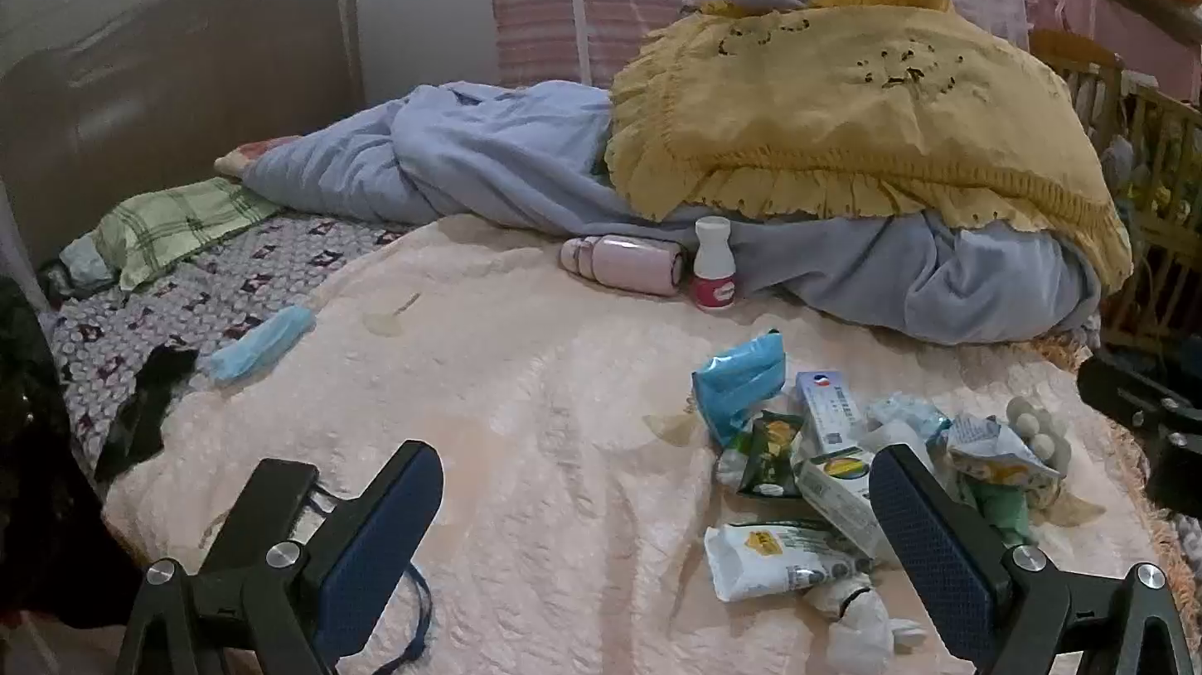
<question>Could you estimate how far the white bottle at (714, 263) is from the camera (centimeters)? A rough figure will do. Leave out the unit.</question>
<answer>60</answer>
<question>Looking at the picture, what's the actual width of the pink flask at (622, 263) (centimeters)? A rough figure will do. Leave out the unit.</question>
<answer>7</answer>
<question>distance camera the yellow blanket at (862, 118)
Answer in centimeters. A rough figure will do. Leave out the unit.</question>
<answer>50</answer>
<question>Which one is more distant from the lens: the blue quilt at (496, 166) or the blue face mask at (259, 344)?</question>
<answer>blue quilt</answer>
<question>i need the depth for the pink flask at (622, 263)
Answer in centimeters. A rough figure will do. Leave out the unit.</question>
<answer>64</answer>
